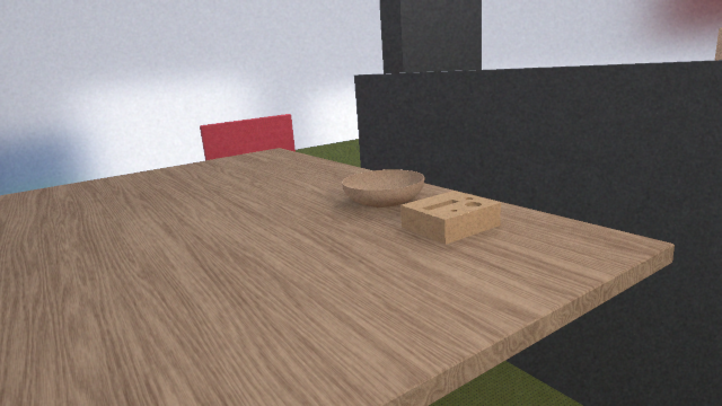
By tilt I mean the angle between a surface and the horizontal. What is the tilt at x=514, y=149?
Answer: 90°
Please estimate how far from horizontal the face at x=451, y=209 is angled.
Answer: 3°
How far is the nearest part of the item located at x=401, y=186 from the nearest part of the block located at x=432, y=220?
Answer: 67 millimeters
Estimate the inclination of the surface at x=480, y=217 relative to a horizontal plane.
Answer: 90°
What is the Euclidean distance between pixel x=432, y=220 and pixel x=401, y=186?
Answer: 285 millimeters
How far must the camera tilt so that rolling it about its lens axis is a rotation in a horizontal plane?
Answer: 74°
